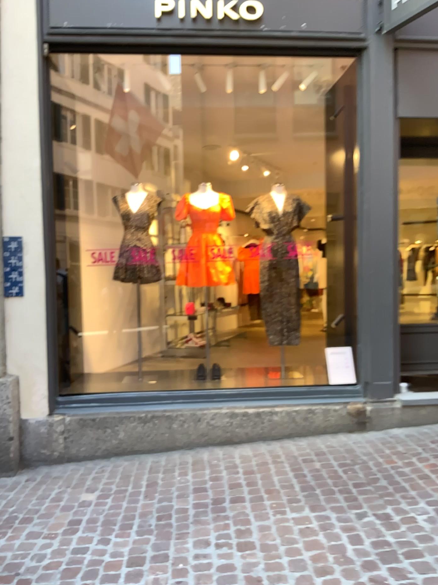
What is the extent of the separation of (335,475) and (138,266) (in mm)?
2156

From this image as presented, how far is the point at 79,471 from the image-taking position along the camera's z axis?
12.0 ft

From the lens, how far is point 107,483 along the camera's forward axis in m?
3.41

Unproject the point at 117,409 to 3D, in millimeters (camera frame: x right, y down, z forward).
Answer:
(-790, 906, 3960)

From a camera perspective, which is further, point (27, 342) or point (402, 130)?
point (402, 130)

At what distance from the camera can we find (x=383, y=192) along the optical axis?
4046 millimetres

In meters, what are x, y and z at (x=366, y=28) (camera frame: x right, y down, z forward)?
(1.17, -2.08, 4.02)

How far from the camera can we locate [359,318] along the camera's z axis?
420 cm

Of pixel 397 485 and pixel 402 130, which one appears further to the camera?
pixel 402 130

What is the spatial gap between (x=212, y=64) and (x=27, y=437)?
3297 millimetres

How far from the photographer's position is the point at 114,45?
3.90m

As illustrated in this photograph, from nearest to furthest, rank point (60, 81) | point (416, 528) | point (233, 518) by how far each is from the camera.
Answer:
1. point (416, 528)
2. point (233, 518)
3. point (60, 81)

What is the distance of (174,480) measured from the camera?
3.37m

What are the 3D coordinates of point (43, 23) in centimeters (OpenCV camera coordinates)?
(-131, -201, 383)

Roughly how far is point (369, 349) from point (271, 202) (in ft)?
4.99

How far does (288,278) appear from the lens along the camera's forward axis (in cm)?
451

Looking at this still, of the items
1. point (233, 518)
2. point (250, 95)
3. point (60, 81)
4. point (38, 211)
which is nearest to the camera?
point (233, 518)

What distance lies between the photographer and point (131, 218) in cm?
440

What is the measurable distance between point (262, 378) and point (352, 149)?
2.07m

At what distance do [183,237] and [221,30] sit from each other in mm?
1635

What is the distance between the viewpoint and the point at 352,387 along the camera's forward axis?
4.18m

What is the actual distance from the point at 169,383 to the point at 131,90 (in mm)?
2486

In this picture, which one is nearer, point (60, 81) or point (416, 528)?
point (416, 528)
